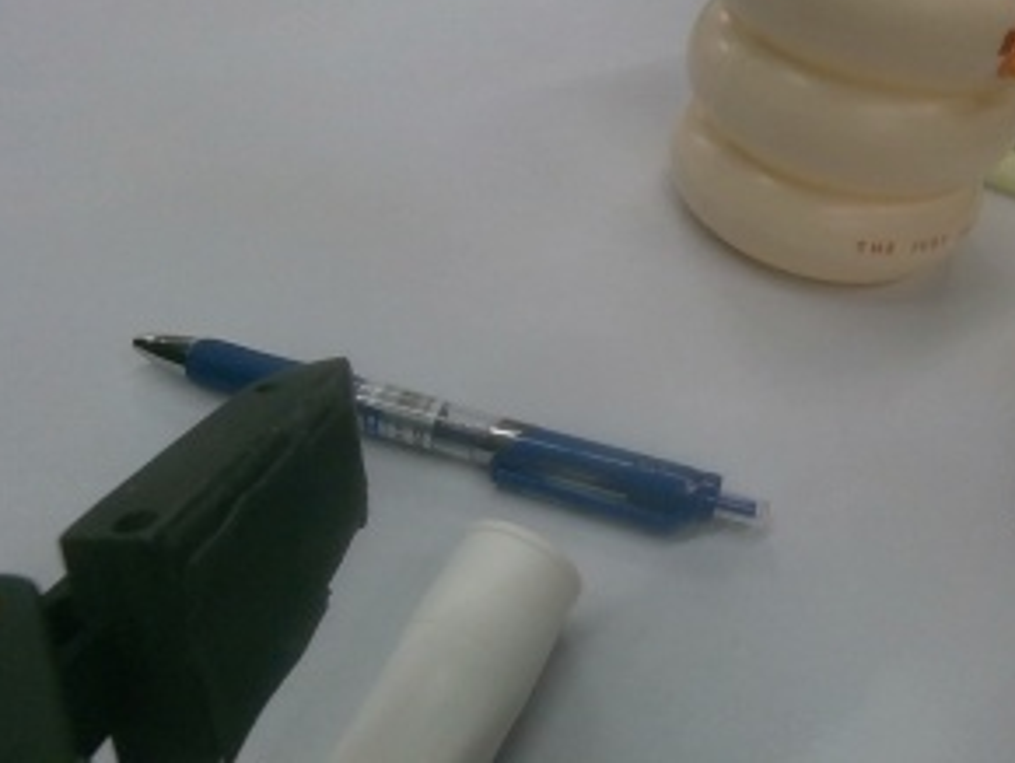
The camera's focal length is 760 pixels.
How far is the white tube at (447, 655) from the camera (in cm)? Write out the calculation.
True span ≈ 2.2 cm
Edge pixels: (407, 632), (522, 698)
Span in pixels = √((522 − 407)² + (698 − 632)²) = 133 px
Depth = focal length × true span / span in pixels = 760 × 2.2 / 133 = 12.6 cm
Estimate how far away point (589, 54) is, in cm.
33.5
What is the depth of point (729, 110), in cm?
21.3
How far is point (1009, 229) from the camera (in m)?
0.277
